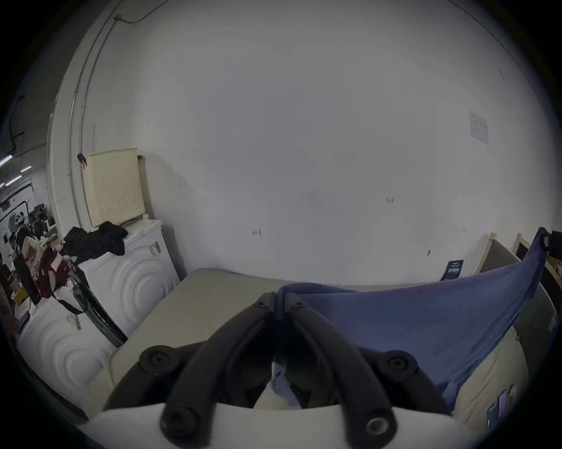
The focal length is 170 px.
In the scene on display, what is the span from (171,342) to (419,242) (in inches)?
49.32

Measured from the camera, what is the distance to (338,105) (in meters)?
0.548

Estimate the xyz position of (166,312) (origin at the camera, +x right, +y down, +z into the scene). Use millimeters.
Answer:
(-551, 418, 602)

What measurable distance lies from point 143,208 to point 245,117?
87.2 cm

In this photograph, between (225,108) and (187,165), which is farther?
(187,165)

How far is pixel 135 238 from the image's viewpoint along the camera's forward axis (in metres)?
0.646

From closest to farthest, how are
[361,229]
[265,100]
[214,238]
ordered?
[265,100], [361,229], [214,238]

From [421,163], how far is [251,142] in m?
0.790

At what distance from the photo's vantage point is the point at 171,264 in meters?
0.909

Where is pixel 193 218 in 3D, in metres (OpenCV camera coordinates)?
(-0.523, -0.039, 0.902)

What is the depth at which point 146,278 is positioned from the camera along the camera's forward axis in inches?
27.51

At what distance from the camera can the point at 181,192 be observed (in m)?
0.854

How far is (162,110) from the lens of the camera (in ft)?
2.204

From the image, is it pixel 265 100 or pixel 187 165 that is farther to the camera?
pixel 187 165

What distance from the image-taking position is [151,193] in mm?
904

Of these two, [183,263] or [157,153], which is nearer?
[157,153]

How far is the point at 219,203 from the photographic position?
2.719 feet

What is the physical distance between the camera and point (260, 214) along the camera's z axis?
0.803 meters

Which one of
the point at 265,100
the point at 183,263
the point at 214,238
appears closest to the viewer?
the point at 265,100

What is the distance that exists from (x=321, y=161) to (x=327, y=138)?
0.334 ft

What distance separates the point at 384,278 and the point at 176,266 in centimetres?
144.8

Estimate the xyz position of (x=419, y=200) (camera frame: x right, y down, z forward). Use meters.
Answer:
(0.657, -0.119, 0.610)

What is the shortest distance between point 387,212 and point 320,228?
33.2 cm
